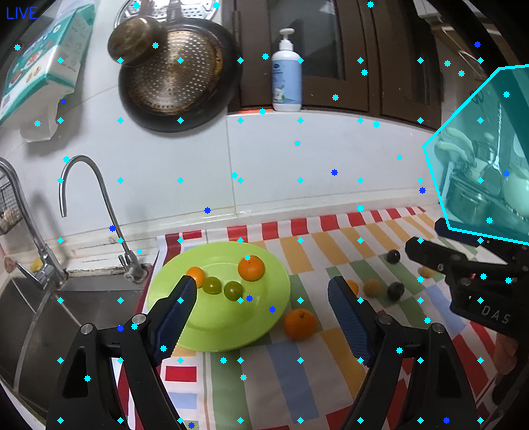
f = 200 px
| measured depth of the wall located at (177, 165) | 35 centimetres |
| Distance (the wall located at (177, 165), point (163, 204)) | 9 centimetres |
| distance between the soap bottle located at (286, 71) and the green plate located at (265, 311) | 41 centimetres |
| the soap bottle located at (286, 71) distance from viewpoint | 30 centimetres |
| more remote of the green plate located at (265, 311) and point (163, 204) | point (163, 204) |
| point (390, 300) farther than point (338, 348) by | 5 centimetres |
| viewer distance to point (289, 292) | 27 centimetres |
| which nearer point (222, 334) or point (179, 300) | point (179, 300) |
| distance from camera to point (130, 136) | 30 centimetres |
